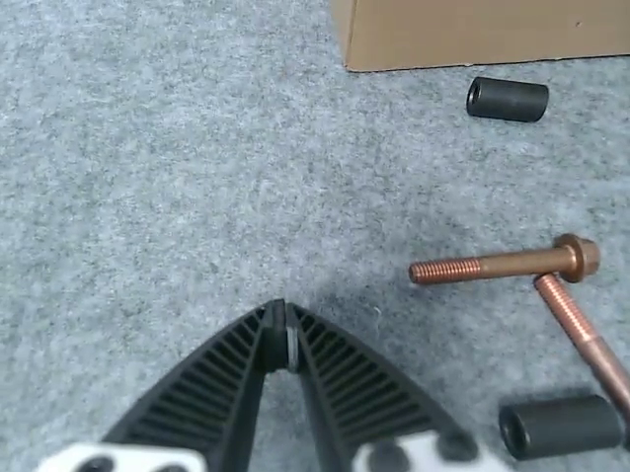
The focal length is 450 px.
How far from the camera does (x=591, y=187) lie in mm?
179

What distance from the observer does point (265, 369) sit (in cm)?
11.3

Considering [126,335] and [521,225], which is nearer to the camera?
[126,335]

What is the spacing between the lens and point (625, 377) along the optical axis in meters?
0.148

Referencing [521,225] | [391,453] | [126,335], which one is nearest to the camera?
[391,453]

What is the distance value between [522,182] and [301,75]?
0.093 m

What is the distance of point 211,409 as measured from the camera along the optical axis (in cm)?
8.6

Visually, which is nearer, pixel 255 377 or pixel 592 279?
pixel 255 377

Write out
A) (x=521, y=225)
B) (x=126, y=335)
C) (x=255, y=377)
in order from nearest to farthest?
(x=255, y=377)
(x=126, y=335)
(x=521, y=225)

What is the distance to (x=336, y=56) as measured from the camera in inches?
6.70

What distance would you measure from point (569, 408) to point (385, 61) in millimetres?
132

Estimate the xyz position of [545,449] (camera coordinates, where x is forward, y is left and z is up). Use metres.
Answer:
(0.134, -0.068, -0.063)

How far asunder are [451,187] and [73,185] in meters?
0.129

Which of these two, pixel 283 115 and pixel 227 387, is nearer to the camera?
pixel 227 387

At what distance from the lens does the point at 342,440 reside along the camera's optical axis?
0.078 m

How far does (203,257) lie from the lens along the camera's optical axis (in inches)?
5.54

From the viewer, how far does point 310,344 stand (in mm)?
109

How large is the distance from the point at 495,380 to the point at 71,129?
162mm

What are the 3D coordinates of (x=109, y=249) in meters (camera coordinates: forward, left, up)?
(0.135, 0.062, -0.004)

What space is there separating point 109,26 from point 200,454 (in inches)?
5.89

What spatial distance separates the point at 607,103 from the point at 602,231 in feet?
0.193

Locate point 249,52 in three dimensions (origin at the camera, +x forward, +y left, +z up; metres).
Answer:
(0.163, 0.024, 0.067)

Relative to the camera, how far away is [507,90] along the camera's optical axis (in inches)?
6.51
